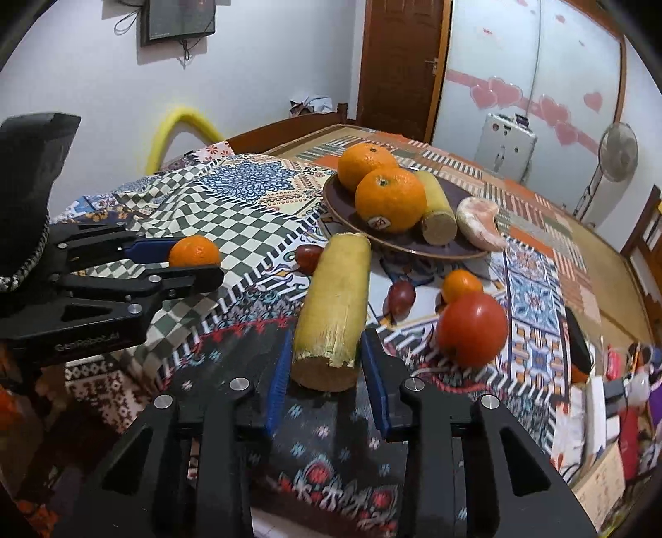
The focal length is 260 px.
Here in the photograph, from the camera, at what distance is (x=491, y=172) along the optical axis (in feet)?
3.192

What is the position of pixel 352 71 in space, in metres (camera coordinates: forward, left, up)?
(2.132, -0.321, 2.221)

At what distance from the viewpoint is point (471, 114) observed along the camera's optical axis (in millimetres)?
1431

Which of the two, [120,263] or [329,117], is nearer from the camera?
[120,263]

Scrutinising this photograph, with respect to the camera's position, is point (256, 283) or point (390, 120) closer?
point (256, 283)

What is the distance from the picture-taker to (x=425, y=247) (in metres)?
0.214

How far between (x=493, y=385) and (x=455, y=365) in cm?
3.4

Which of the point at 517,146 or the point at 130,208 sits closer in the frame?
the point at 130,208

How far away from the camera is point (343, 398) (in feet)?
0.428

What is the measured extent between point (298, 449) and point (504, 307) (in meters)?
0.198

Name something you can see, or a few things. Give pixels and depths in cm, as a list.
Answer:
- yellow stalk [335, 308]: 13.1 cm
- tomato [472, 329]: 12.4 cm
- fruit plate [397, 246]: 18.9 cm

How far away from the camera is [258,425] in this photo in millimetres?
66

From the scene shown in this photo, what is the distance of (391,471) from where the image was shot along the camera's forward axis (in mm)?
101

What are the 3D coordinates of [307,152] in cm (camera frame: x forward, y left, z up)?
(90.9, 6.2, 47.4)

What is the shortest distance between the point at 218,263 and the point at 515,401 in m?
0.230

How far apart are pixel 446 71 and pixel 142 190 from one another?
6.914 ft

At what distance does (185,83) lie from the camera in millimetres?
898

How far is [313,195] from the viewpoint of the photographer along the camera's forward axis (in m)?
0.295
